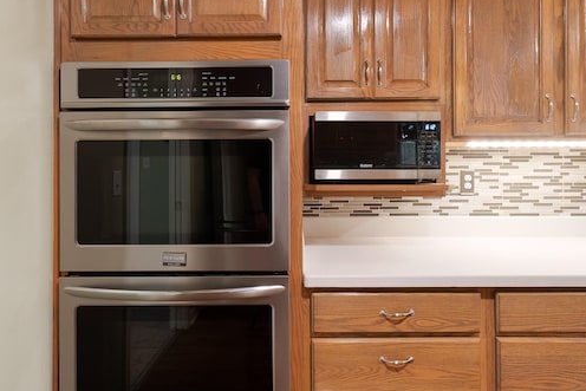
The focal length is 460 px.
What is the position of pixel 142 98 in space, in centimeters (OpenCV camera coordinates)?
(-47, -30, 144)

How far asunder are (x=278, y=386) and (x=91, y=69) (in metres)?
1.16

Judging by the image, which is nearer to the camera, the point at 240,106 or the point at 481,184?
the point at 240,106

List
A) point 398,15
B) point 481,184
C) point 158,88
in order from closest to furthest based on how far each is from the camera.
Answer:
point 158,88 < point 398,15 < point 481,184

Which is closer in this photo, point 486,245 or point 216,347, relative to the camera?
point 216,347

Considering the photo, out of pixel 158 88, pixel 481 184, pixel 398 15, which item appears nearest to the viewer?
pixel 158 88

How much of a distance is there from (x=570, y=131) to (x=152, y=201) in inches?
62.7

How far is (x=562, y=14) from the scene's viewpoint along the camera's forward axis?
182 centimetres

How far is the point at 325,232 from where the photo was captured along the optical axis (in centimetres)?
212

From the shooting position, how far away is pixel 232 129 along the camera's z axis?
1427 mm

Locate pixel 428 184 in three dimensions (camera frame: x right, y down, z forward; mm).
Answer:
(519, -42, 1797)

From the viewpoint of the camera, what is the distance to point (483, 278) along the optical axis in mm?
1462

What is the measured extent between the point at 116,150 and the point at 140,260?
35 centimetres

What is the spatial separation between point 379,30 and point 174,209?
1.04 metres

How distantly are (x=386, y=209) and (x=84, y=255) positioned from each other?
4.21ft

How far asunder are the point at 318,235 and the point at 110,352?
100 centimetres

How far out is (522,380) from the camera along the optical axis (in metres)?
1.49

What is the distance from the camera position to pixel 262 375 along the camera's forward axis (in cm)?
148

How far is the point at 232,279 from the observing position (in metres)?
1.45

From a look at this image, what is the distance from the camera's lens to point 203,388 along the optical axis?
1473mm

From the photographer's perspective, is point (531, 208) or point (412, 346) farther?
point (531, 208)

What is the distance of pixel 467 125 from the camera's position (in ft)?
6.01

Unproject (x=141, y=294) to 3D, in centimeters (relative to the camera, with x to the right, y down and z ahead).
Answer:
(-47, 30, 142)
